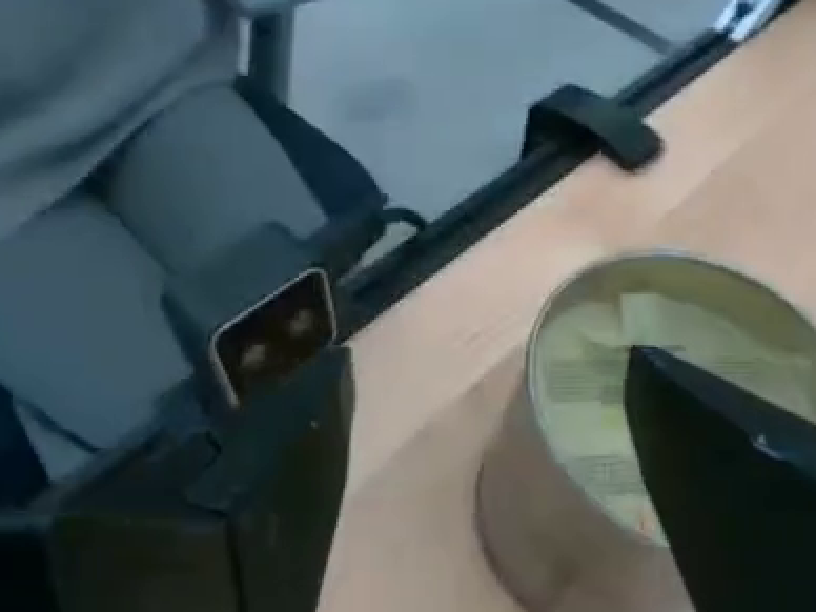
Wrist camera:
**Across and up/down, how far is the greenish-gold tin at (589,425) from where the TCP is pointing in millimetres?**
26mm right and 29mm down in the end effector's frame.

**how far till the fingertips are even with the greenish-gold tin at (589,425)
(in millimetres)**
I'd say 28mm.

